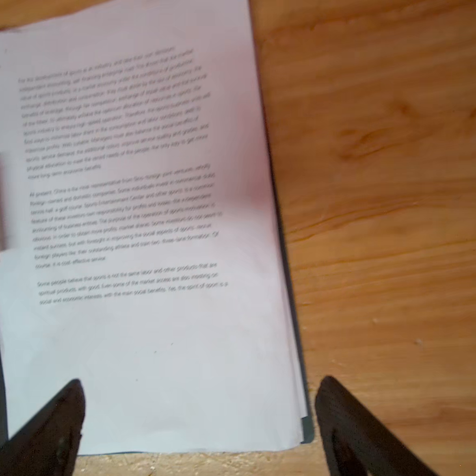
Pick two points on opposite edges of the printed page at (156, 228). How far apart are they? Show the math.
Physical size ≈ 20.6 cm
Edge pixels: (0, 245), (275, 216)
Apparent size = √((275 - 0)² + (245 - 216)²) = 277 px
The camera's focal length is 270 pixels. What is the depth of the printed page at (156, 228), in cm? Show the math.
Distance from the camera = focal length · physical size / apparent size = 270 · 20.6 / 277 = 20.1 cm
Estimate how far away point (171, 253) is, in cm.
19.5
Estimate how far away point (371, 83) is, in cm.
17.9
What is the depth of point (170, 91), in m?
0.20
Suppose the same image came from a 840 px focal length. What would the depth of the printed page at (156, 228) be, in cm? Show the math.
Distance from the camera = focal length · physical size / apparent size = 840 · 20.6 / 277 = 62.5 cm
